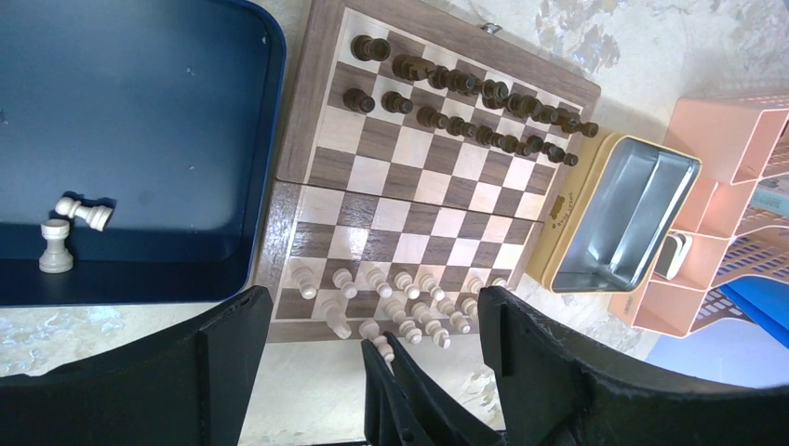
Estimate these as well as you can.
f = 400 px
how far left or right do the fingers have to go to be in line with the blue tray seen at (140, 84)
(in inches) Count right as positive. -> -5.9
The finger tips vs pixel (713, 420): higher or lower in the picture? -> higher
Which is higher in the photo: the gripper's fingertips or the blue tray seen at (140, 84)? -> the blue tray seen at (140, 84)
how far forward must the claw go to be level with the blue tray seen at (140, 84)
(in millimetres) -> 146
